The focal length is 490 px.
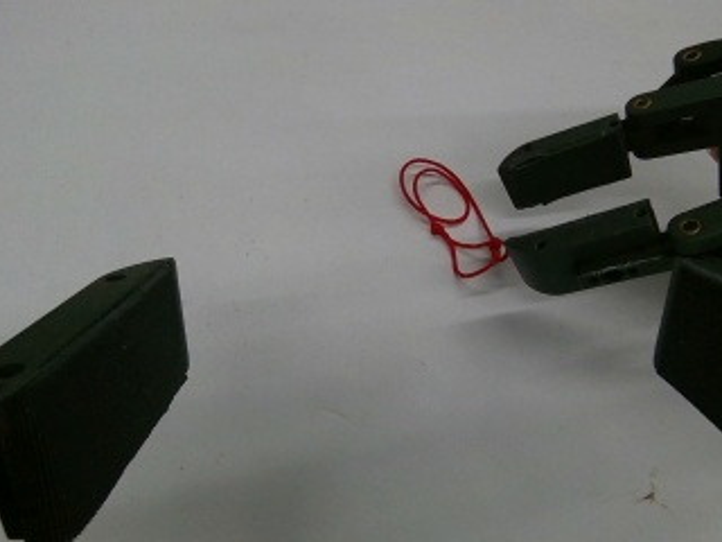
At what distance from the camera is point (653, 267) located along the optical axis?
0.130 metres

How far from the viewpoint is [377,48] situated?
23.2cm

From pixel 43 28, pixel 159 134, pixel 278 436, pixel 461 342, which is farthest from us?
pixel 43 28

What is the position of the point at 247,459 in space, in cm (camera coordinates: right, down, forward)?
(-3.0, 5.0, 13.2)

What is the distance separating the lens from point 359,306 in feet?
0.526

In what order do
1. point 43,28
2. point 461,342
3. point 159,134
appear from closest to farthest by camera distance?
1. point 461,342
2. point 159,134
3. point 43,28

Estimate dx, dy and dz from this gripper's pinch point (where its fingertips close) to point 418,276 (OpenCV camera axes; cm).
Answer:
(0.4, -0.6, 5.6)

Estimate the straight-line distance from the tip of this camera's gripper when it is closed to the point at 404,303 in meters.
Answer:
0.050

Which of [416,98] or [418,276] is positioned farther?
[416,98]

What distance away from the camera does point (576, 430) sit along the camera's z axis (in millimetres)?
148

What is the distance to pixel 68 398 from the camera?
6.6 cm

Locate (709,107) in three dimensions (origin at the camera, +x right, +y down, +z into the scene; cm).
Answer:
(10.4, -4.9, 13.9)

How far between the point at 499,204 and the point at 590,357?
0.067 meters

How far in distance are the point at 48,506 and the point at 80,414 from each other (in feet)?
0.038

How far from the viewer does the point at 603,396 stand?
0.507 feet

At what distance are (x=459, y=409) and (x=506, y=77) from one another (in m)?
0.167

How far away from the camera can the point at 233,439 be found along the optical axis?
135mm

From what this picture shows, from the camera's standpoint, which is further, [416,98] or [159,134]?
[416,98]

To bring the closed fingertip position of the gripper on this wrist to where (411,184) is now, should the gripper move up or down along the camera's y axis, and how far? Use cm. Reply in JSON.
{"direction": "up", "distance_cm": 4.1}

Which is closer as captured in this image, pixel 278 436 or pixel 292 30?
pixel 278 436

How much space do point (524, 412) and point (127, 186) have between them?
0.151m

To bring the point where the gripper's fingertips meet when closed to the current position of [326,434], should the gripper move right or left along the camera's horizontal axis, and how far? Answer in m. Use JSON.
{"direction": "left", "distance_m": 0.026}

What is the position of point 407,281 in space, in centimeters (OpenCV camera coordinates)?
(1.6, 0.3, 16.8)

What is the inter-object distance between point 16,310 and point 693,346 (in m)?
0.168

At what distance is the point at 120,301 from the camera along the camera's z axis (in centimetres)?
7.7

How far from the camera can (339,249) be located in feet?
0.560

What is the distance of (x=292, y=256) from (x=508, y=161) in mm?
80
